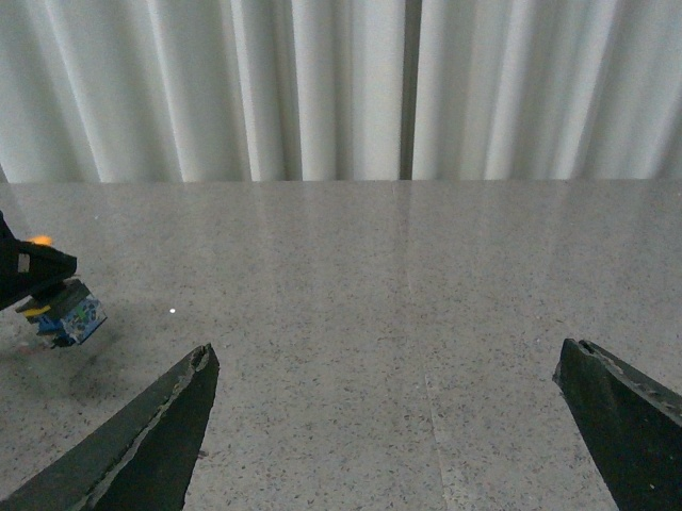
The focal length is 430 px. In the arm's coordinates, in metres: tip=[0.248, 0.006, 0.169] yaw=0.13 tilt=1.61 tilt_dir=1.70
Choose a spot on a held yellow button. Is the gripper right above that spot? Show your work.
Held yellow button: at (66, 315)
Where the gripper would land: below the image
Offset right in the image ≈ -0.213 m
Offset up in the image ≈ 0.174 m
Image right, in the arm's axes = (cos(yaw), sin(yaw)) = (cos(0.13), sin(0.13)) = (0.992, 0.130)
Image up, in the arm's axes = (-sin(yaw), cos(yaw)) = (-0.130, 0.992)
Move = offset right × image right + offset up × image up = -0.213 × (0.992, 0.130) + 0.174 × (-0.130, 0.992) = (-0.234, 0.145) m
Target = tip + move = (0.248, 0.006) + (-0.234, 0.145) = (0.014, 0.151) m
Distance to move = √((-0.234)² + 0.145²) = 0.275 m
Lined up (within 0.02 m)? 0.275 ≥ 0.02, so no
